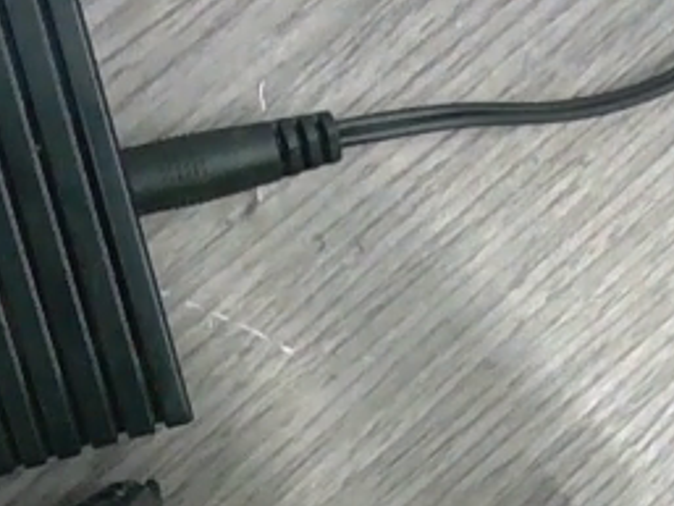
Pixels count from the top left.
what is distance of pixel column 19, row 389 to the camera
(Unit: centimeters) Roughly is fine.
12
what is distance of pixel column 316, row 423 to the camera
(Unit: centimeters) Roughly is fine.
16
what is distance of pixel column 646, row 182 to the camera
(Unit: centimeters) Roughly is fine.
17
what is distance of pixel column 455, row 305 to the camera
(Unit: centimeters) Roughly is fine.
16
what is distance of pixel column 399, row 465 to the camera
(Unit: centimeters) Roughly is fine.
16
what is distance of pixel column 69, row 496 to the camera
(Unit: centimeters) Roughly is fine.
15
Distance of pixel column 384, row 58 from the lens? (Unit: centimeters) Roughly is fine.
16
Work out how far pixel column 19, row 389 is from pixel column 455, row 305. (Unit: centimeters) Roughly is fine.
6
